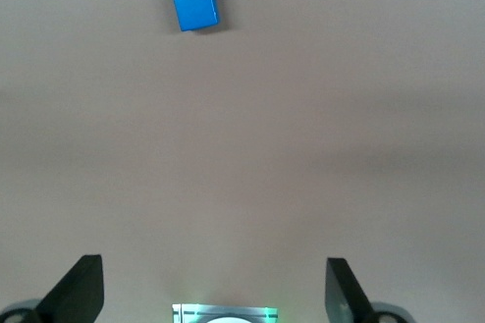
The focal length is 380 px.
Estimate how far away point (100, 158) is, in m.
0.610
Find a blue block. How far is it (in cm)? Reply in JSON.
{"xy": [196, 6], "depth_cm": 48.9}
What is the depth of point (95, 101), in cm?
58.1
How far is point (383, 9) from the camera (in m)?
0.529
